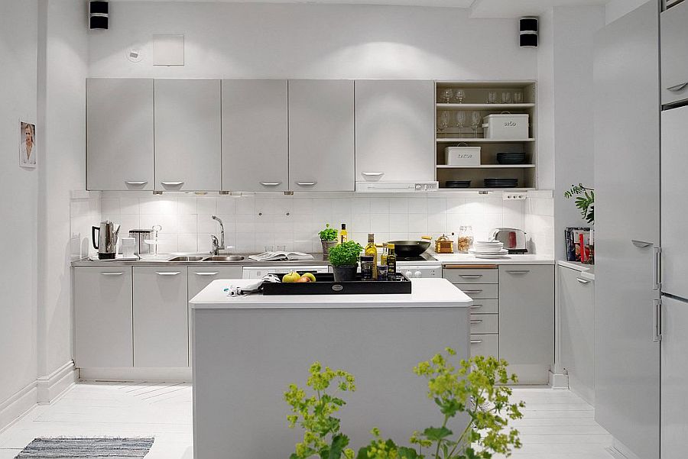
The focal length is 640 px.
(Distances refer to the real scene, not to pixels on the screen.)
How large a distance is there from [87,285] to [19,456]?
157 centimetres

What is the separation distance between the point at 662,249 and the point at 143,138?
12.4ft

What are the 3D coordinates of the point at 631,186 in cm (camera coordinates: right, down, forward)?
(138, -21, 306)

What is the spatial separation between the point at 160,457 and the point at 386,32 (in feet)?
11.5

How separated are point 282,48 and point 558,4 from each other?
2113 mm

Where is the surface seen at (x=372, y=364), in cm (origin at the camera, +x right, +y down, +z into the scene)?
(13, 59, 279)

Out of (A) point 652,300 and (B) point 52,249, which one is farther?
(B) point 52,249

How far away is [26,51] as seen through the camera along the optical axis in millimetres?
4219

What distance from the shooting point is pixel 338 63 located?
16.7 ft

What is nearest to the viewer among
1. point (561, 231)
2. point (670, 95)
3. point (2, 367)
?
point (670, 95)

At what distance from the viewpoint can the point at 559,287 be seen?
15.5 ft

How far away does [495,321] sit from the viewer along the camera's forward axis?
477 centimetres

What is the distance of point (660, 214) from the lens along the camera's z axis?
9.26 ft

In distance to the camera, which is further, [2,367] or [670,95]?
[2,367]

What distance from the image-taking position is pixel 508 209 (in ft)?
17.9

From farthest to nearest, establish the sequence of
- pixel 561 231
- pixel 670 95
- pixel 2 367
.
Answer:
pixel 561 231
pixel 2 367
pixel 670 95

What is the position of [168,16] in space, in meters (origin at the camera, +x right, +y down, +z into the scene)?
(-1.38, -1.68, 5.04)

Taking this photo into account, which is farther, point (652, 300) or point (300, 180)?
point (300, 180)

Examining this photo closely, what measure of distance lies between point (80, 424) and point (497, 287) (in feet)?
9.84

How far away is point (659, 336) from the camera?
9.34 feet

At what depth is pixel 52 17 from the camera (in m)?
4.44

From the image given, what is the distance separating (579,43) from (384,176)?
5.76ft

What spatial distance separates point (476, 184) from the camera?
5484mm
